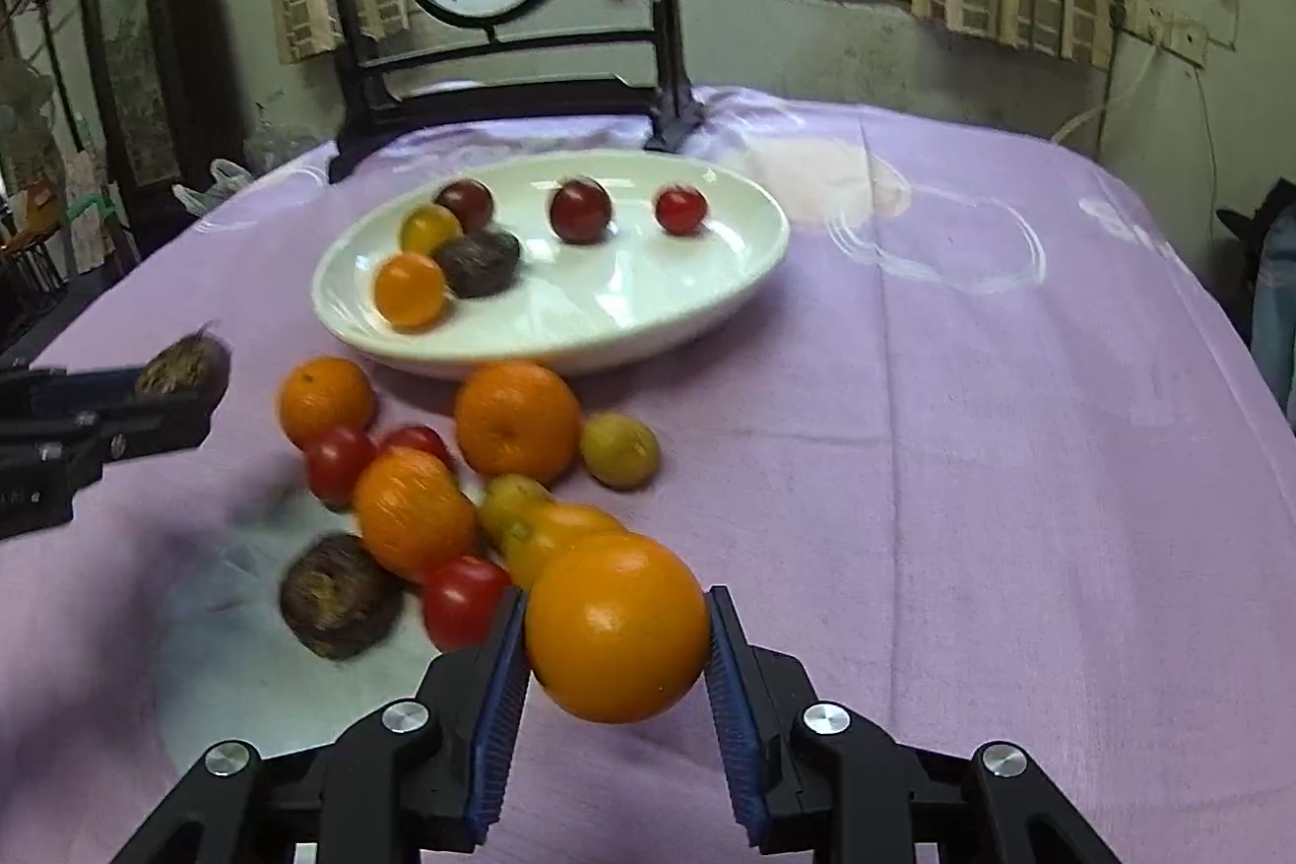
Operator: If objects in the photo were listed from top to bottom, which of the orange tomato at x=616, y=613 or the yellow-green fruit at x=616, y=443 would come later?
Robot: the orange tomato
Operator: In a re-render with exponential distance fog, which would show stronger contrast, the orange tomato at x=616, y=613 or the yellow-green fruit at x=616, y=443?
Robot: the orange tomato
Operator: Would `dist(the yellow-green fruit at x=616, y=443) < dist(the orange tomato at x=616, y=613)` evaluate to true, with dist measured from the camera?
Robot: no
